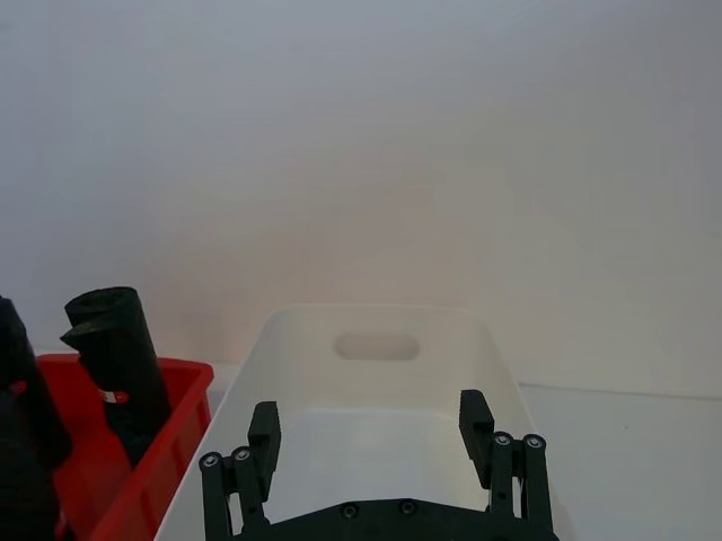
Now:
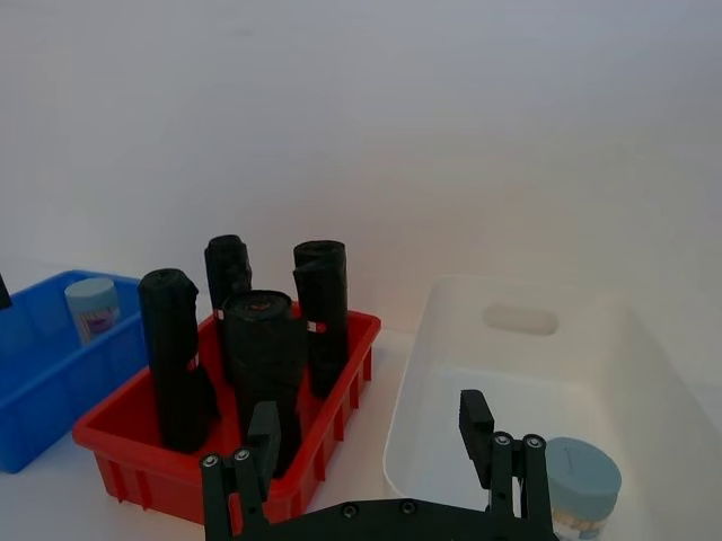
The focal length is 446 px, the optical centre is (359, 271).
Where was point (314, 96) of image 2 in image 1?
[105, 101]
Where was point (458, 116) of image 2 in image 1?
[279, 118]
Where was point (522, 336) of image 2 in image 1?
[381, 363]
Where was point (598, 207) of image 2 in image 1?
[446, 213]
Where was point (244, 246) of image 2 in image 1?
[8, 302]
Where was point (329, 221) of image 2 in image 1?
[154, 249]
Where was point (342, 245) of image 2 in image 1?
[131, 290]
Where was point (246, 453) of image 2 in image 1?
on the gripper
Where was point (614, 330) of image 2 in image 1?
[472, 349]
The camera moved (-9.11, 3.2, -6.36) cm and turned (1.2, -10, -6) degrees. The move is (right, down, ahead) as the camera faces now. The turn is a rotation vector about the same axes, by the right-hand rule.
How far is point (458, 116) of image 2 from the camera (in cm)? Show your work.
Match in image 1: (279, 118)
Lens distortion: small
With the camera's turn undone = (279, 118) rotated by (-1.2, 10, 6) degrees = (373, 127)
Disparity in x = 373 - 458 = -85 px
Pixels from centre = 373 - 359 = 14 px
Depth = (focal length * move right - pixels from centre * move ahead) / disparity = (446 * (-9.11) - 14 * (-6.36)) / (-85) = (-4063.06 - (-89.04)) / (-85) = -3974.02 / (-85) = 46.8 cm
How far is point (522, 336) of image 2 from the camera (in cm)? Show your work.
Match in image 1: (381, 363)
Lens distortion: small
With the camera's turn undone = (381, 363) rotated by (-1.2, 10, 6) degrees = (450, 381)
Disparity in x = 450 - 522 = -72 px
Pixels from centre = 450 - 359 = 91 px
Depth = (focal length * move right - pixels from centre * move ahead) / disparity = (446 * (-9.11) - 91 * (-6.36)) / (-72) = (-4063.06 - (-578.76)) / (-72) = -3484.3 / (-72) = 48.4 cm
